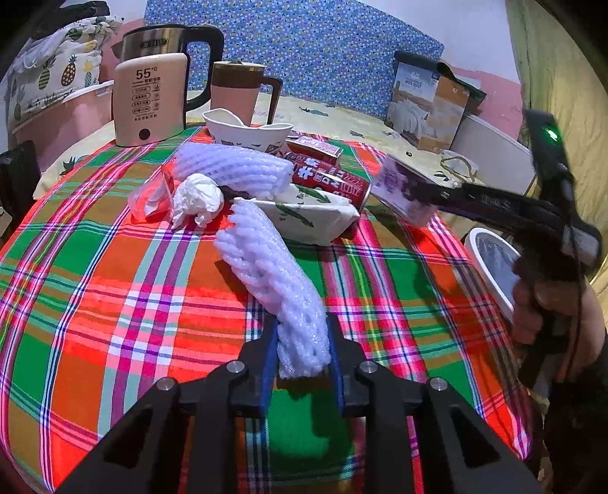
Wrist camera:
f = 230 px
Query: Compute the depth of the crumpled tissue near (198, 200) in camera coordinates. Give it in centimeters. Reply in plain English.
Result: Somewhere near 16 centimeters.
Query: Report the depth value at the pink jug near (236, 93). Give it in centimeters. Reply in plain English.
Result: 29 centimeters from the camera.
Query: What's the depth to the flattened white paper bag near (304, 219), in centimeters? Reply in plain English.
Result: Close to 17 centimeters.
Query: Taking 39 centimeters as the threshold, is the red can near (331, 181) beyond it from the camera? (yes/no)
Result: No.
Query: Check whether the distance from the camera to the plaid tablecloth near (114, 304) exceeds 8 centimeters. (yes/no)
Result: Yes.
